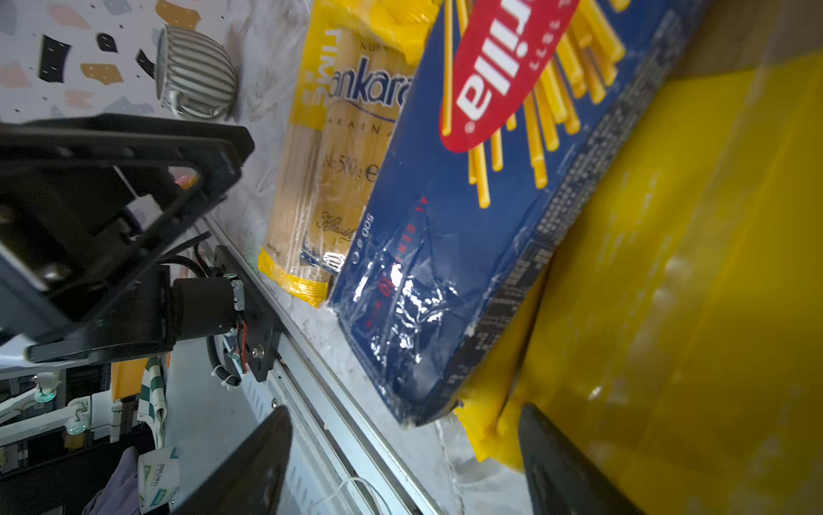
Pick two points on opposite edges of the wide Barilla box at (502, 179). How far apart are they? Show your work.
Actual size ~ 7.3 cm
Edge pixels: (401, 114), (571, 223)
Apparent size = sqrt((571 - 401)**2 + (223 - 114)**2) = 202 px
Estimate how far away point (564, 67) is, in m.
0.081
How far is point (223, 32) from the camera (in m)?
0.486
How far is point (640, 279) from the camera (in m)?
0.084
